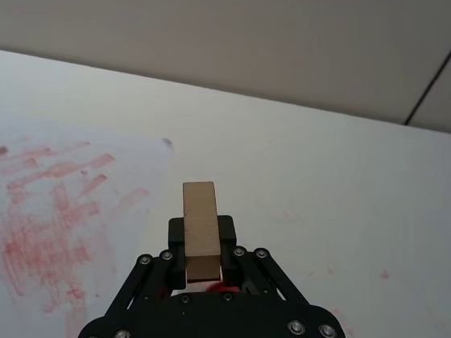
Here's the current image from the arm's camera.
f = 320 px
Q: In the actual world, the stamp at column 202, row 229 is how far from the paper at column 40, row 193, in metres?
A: approximately 0.190 m
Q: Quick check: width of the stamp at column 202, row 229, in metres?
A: approximately 0.018 m
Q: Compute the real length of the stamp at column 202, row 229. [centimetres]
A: approximately 5.1 cm
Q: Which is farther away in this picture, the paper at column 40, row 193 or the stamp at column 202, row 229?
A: the paper
